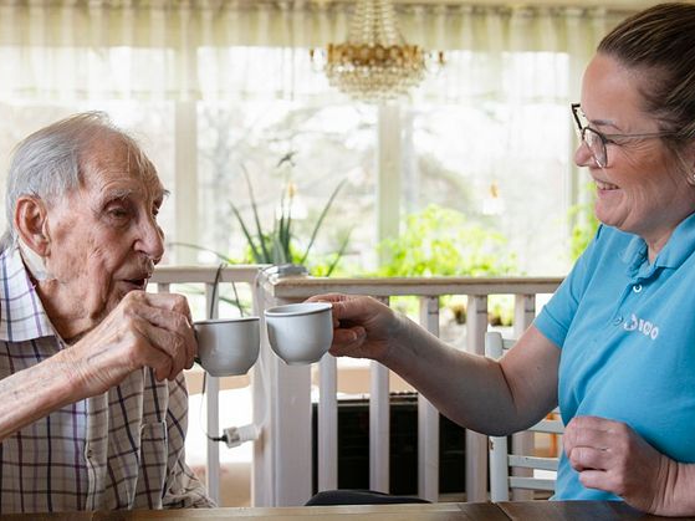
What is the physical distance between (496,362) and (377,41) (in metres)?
3.86

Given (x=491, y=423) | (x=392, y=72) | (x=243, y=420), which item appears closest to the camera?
(x=491, y=423)

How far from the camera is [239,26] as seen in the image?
6353 mm

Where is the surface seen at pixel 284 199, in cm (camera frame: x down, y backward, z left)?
(-41, -661, 42)

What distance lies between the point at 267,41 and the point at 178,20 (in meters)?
0.58

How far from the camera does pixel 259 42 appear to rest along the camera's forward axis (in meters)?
6.37

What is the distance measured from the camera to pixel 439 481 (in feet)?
8.36

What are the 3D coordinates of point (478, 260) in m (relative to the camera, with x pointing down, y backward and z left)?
(0.00, -6.64, -0.88)

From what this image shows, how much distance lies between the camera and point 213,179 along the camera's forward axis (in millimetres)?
6643

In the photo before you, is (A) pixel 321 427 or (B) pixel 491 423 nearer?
(B) pixel 491 423

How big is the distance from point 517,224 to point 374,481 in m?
4.82

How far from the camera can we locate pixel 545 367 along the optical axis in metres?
1.58

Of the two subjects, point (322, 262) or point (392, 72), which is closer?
point (392, 72)

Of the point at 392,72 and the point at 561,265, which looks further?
the point at 561,265

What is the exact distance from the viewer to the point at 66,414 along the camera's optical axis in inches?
57.6

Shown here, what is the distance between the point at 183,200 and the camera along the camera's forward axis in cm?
659

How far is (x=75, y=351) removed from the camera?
3.93 ft

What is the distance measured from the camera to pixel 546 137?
696cm

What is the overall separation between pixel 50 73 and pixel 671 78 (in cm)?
550

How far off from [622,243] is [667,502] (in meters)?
0.43

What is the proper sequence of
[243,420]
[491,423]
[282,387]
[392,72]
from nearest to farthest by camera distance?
[491,423], [282,387], [243,420], [392,72]

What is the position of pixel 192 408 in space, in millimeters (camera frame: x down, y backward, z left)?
(586, -3930, 616)

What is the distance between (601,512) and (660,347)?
21cm
